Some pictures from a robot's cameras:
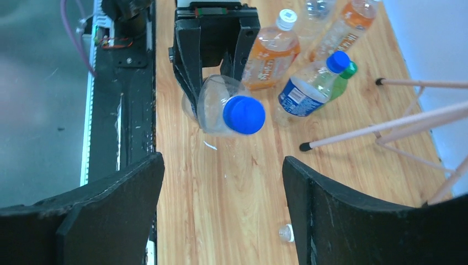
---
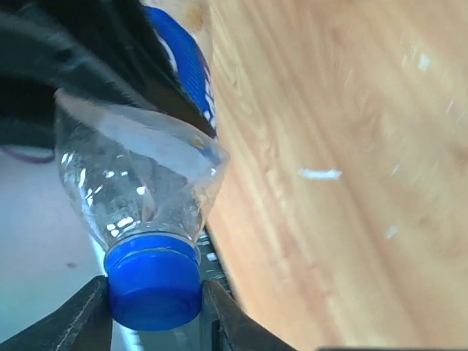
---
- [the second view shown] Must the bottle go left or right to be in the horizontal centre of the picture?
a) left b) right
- b)
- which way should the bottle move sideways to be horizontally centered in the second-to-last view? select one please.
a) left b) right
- a)
